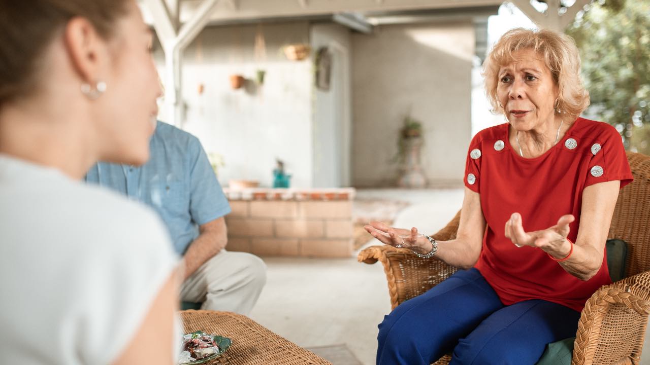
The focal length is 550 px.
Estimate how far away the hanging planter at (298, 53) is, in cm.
771.9
